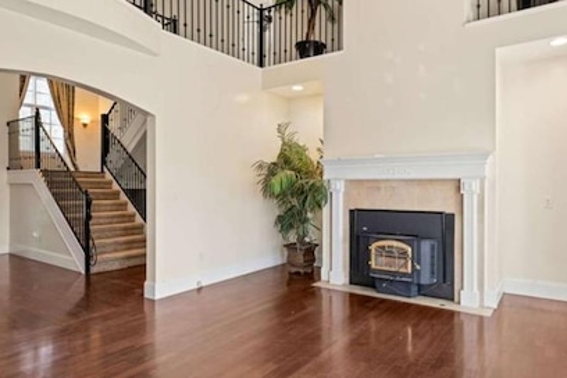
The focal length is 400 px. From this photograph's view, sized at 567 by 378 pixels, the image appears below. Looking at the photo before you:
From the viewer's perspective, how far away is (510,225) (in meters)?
4.89

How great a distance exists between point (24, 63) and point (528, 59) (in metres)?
5.30

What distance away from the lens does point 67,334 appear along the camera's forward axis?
12.9 ft

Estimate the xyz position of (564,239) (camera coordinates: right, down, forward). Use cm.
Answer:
(336, 60, 450)

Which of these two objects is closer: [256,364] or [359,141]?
[256,364]

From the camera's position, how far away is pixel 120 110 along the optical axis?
31.8 ft

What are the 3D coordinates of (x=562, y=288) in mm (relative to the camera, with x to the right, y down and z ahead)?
(3333, 1185, 4514)

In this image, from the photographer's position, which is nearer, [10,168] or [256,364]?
[256,364]

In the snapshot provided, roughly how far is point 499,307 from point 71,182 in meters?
7.20

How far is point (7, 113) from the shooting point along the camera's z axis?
8.85m

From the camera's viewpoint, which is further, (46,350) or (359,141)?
(359,141)

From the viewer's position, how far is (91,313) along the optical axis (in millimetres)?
4547

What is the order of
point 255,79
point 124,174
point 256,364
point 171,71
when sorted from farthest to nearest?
1. point 124,174
2. point 255,79
3. point 171,71
4. point 256,364

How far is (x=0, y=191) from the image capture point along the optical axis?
28.6ft

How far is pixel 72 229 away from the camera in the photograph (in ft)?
23.0

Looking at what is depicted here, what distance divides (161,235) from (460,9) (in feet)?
14.8

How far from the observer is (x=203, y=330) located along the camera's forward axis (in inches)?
154

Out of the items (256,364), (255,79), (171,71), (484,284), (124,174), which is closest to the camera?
(256,364)

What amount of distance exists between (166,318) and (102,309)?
3.02ft

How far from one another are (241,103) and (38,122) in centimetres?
508

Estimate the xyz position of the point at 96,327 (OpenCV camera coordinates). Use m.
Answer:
(-1.80, 1.35, 4.09)

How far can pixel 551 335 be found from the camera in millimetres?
3488

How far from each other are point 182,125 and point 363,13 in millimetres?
2844
